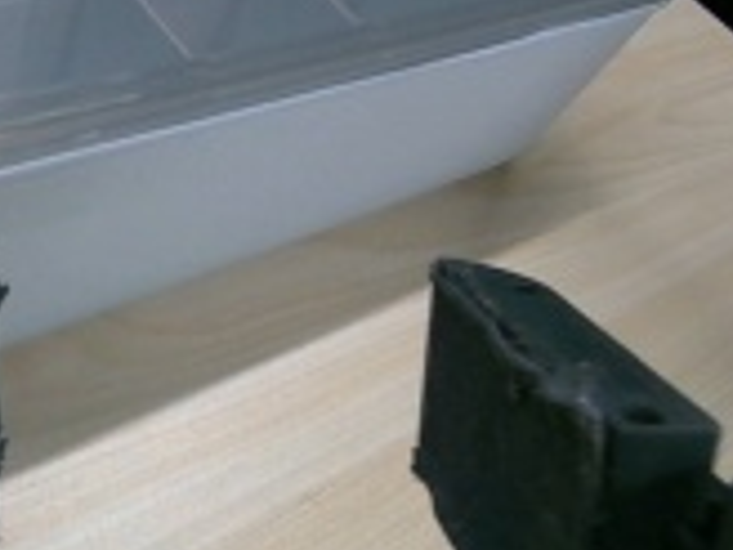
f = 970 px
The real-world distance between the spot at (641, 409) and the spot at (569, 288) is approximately 27.6 cm.
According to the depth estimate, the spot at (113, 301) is 23.7 cm from the camera.
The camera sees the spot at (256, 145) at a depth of 20.9 cm.
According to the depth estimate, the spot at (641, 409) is 7.9 cm from the camera.
